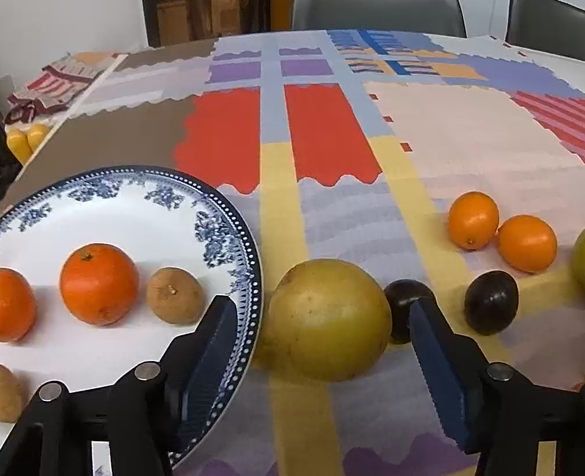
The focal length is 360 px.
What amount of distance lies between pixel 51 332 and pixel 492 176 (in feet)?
1.011

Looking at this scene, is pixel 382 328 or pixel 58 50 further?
pixel 58 50

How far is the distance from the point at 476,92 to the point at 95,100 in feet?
1.529

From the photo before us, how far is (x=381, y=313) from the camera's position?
12.4 cm

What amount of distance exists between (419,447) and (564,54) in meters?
1.046

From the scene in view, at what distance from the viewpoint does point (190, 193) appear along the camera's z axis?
213mm

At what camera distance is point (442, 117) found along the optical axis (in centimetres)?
30.3

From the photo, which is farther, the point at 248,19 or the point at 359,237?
the point at 248,19

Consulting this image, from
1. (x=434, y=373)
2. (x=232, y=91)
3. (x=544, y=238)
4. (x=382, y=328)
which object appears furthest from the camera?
(x=232, y=91)

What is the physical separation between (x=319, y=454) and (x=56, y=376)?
126 millimetres

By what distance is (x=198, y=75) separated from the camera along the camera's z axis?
395mm

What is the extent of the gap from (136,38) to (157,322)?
1.554 meters

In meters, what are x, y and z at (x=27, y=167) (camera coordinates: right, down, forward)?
(-0.261, -0.062, 0.271)

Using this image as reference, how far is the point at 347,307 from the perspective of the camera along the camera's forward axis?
0.120 metres

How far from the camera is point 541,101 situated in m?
0.348

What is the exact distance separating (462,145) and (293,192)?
0.154m

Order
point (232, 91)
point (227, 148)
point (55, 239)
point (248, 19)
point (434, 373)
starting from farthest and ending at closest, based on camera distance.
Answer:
1. point (248, 19)
2. point (232, 91)
3. point (227, 148)
4. point (55, 239)
5. point (434, 373)

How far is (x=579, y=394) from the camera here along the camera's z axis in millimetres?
60

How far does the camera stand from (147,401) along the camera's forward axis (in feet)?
0.227

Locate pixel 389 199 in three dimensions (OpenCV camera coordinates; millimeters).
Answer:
(62, -25, 221)

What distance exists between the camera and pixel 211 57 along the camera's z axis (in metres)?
0.447

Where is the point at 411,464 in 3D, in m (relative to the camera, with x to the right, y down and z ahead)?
(0.044, 0.090, 0.113)
